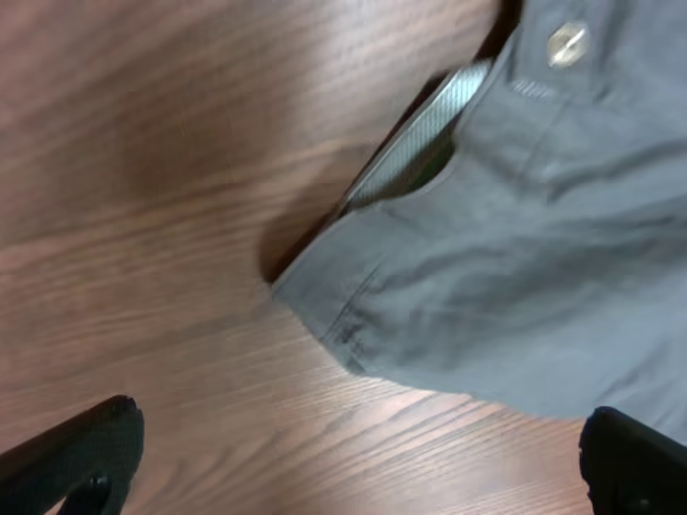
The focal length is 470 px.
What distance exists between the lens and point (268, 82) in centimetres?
20.6

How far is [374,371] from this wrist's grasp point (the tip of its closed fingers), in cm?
17.2

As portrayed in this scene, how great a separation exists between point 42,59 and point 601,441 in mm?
235

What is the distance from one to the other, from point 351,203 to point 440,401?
14.9 centimetres

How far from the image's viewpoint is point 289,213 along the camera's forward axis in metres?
0.233

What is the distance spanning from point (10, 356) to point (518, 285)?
27.5 cm

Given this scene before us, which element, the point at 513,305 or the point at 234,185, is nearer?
the point at 234,185

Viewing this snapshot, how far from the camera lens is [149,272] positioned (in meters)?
0.239

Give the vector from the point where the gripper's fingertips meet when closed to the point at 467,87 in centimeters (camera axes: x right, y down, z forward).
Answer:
(5.0, -10.7, 10.4)

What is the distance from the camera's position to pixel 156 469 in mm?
298

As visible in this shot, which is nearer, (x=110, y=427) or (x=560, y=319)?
(x=110, y=427)

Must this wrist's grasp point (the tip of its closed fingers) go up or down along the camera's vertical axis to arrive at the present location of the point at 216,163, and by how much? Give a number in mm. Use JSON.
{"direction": "up", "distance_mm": 78}

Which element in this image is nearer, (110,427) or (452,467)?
(110,427)

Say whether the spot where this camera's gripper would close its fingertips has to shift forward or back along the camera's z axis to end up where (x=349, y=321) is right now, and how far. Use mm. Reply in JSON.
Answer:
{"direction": "forward", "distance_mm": 155}

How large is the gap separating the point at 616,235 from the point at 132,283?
253 mm

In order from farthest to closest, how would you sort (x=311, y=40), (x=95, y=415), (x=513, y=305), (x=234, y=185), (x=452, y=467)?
1. (x=452, y=467)
2. (x=513, y=305)
3. (x=234, y=185)
4. (x=311, y=40)
5. (x=95, y=415)

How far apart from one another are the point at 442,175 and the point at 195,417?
0.662ft

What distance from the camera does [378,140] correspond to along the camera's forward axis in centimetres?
22.2

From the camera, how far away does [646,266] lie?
0.243 m

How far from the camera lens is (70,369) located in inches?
10.21

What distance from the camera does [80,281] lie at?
0.779 feet

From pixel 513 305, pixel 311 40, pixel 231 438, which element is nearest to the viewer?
pixel 311 40

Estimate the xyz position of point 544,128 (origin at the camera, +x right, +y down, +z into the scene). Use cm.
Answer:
(9.1, -5.9, 20.7)

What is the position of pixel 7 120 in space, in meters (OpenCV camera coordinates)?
(-0.143, -0.058, 0.203)

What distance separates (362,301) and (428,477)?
16.3cm

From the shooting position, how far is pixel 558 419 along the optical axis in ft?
1.039

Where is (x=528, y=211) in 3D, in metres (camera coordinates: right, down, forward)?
(0.092, -0.023, 0.227)
